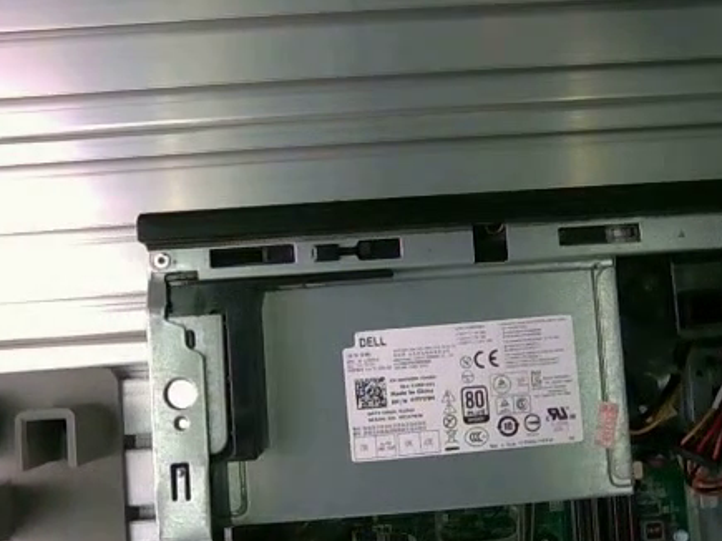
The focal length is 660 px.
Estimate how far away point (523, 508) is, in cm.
34.3
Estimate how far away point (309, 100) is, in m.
0.382
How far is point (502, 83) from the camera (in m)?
0.385
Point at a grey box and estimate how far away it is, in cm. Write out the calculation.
Position in the image: (306, 477)
Edge pixels: (270, 403), (622, 374)
Apparent span = √((622 − 270)² + (403 − 374)²) = 353 px
Physical span ≈ 11.7 cm
Distance from the camera = focal length × physical span / apparent span = 660 × 11.7 / 353 = 21.9 cm
